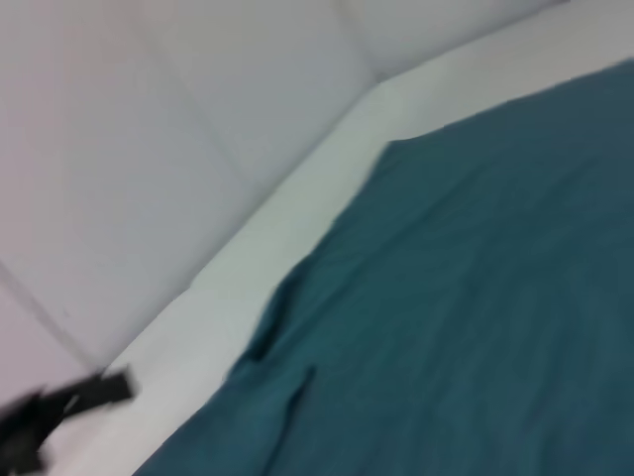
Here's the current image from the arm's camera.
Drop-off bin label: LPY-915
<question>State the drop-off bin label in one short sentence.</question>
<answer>The drop-off bin label is LPY-915.</answer>
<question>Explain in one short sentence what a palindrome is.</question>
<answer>A palindrome is a word or phrase that reads the same forwards and backwards.</answer>
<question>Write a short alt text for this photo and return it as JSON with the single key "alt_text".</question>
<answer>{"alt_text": "Blurry, tilted view of a dark teal cloth spread over a white surface, with a dark gripper part at the lower left."}</answer>
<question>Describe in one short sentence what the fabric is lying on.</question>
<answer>The fabric is lying on a white surface.</answer>
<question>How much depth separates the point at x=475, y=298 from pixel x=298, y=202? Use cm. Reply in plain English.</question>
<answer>Compared with the point at x=475, y=298, pixel x=298, y=202 is farther from the lens by 45.5 centimetres.</answer>
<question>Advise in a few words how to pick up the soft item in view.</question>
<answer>Pinch a raised fold and lift gently.</answer>
